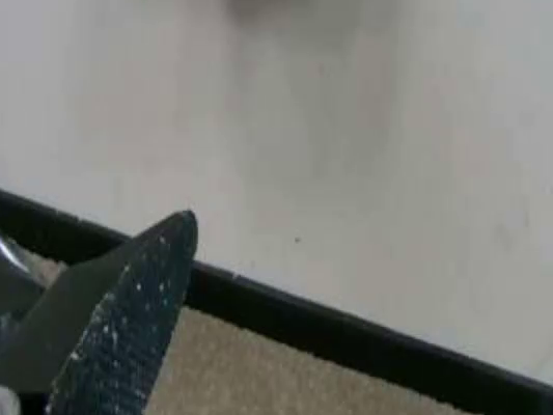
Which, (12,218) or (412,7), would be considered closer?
(412,7)

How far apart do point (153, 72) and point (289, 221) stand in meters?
0.192

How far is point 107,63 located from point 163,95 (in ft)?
0.210

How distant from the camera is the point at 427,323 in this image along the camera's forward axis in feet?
1.973

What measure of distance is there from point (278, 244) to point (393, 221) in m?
0.139

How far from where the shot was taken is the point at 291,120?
54.8cm

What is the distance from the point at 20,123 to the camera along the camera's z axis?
2.096 feet

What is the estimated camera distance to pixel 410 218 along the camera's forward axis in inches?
21.87

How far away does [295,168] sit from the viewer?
0.568m

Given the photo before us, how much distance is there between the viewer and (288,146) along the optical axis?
0.560 meters

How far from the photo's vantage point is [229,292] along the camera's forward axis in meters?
0.634

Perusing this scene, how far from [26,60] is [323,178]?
13.40 inches

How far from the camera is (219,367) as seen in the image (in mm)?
595

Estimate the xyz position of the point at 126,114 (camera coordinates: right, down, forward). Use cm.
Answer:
(-16.5, -7.8, 59.6)

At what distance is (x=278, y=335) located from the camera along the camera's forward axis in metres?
0.634

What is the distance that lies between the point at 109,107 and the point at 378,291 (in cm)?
34.6

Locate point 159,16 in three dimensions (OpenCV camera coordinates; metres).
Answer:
(-0.117, -0.147, 0.539)

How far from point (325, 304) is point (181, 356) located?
0.566 ft

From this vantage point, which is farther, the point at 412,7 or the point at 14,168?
the point at 14,168

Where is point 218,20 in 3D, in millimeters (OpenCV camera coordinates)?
(-57, -142, 523)
